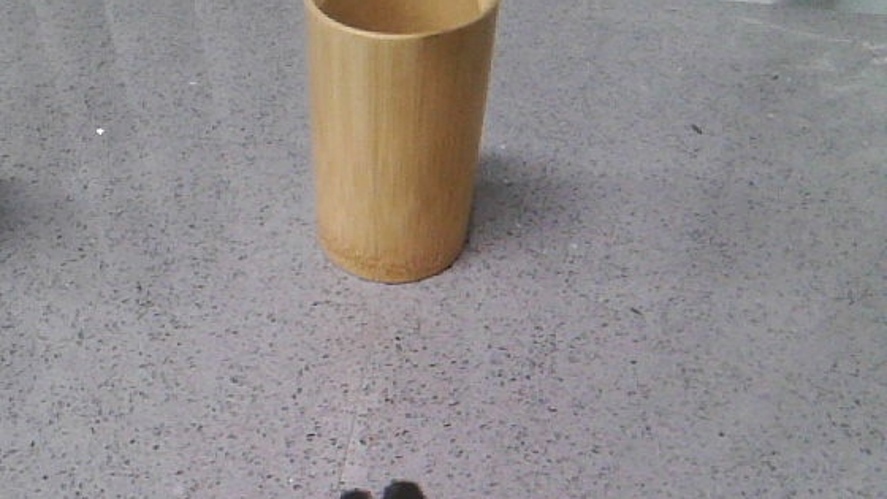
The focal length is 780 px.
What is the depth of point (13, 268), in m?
0.389
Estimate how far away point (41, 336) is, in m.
0.359
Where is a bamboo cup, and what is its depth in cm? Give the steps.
Location: (399, 118)
Edge pixels: (311, 127), (482, 127)
Size in pixels = 482 − 311 = 171 px
Real size ≈ 7.6 cm
Distance = focal length × real size ÷ size in pixels = 780 × 7.6 ÷ 171 = 34.7 cm
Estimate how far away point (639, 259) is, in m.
0.405
